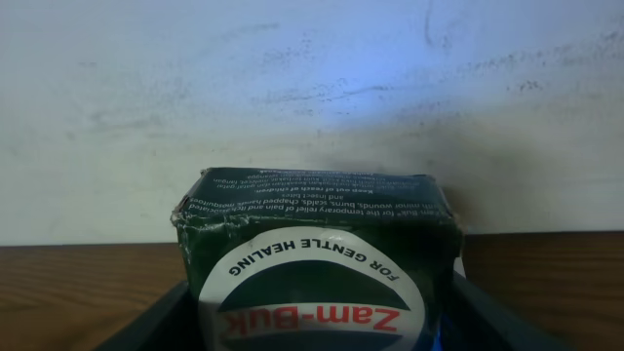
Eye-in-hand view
I'm trying to aim at the teal packet at (322, 249) — tell me the sideways and up/down shift.
[1] 3 mm to the right and 29 mm down
[2] 3 mm to the right and 29 mm up
2
